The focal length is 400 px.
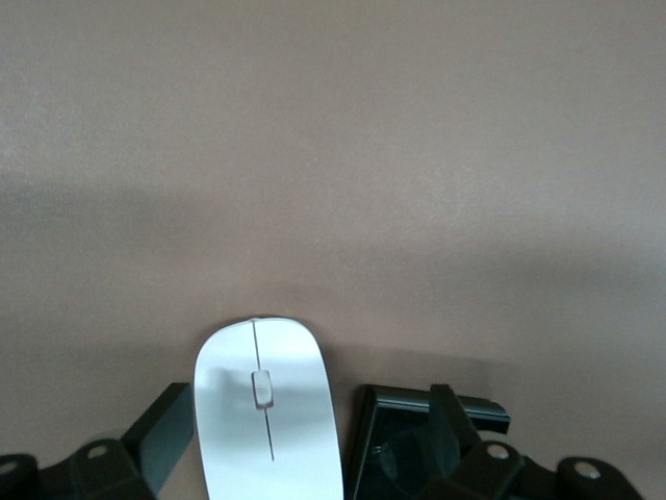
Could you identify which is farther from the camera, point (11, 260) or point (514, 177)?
point (514, 177)

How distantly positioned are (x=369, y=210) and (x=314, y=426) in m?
0.098

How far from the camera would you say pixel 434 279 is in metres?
0.197

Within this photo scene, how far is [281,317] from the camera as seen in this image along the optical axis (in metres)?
0.185

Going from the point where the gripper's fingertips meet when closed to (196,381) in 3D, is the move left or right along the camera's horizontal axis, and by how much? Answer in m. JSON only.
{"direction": "left", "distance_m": 0.047}

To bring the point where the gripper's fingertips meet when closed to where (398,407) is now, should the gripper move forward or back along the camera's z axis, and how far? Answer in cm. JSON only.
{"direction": "forward", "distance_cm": 2.2}

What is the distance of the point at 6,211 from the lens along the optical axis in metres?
0.161

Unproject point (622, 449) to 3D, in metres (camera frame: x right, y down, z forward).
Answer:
(0.163, 0.111, 0.227)

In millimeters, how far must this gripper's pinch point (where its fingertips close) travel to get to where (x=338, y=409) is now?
36

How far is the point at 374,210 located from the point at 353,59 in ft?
0.223

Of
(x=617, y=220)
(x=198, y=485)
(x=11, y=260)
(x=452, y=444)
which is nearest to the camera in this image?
(x=452, y=444)

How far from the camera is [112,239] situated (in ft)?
0.555

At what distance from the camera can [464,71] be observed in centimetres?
18.9

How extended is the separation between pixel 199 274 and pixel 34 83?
0.098 m

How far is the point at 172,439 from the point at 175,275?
6.9 centimetres

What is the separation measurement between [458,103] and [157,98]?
0.135m

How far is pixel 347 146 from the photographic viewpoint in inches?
7.20

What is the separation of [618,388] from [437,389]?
0.479 feet

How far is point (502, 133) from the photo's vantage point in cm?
19.6

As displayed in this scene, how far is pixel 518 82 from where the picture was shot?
7.67 inches

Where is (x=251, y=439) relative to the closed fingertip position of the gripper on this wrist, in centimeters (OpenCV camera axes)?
(-2.5, 1.4, 0.1)

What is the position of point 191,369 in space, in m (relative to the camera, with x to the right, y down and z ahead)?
(-0.065, 0.052, 0.181)

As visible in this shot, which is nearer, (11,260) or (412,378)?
(11,260)

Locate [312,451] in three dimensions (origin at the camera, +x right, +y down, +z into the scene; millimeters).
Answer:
(-10, 83, 169)

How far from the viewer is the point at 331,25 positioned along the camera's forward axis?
17.7 cm

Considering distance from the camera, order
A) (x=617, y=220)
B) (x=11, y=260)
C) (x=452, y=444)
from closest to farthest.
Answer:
(x=452, y=444)
(x=11, y=260)
(x=617, y=220)

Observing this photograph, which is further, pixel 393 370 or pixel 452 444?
pixel 393 370
